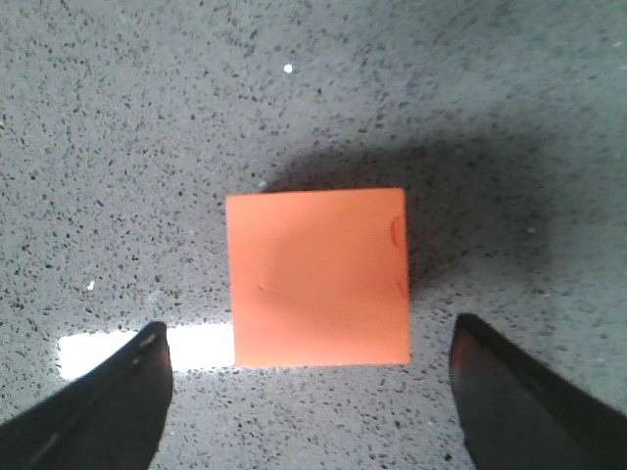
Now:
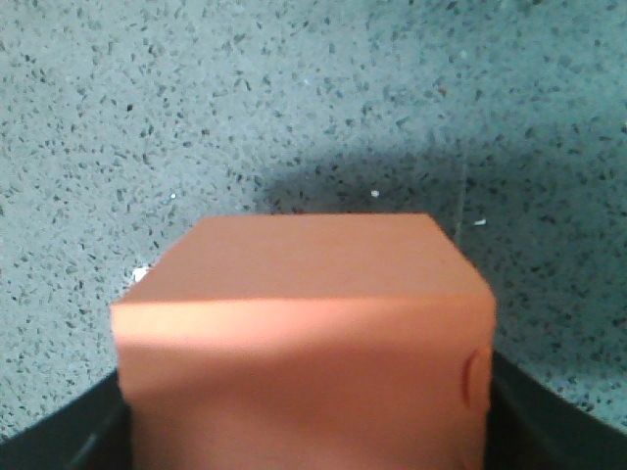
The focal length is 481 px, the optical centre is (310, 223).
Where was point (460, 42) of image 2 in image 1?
out of view
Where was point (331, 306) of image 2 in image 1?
moved
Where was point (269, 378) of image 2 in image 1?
moved
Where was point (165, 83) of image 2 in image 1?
out of view
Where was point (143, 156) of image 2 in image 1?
out of view
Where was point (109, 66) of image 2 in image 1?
out of view
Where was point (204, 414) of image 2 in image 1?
moved
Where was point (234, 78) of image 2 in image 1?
out of view
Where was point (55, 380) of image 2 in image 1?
out of view
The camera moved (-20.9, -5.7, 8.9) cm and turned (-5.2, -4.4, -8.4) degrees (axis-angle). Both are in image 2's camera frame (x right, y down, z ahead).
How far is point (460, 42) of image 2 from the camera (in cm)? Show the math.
Match in image 1: out of view, so can't triangulate
Depth by eye ≈ 14.4 cm
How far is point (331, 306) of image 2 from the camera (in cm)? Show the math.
Match in image 1: it moved, so can't triangulate
Depth by eye ≈ 7.2 cm
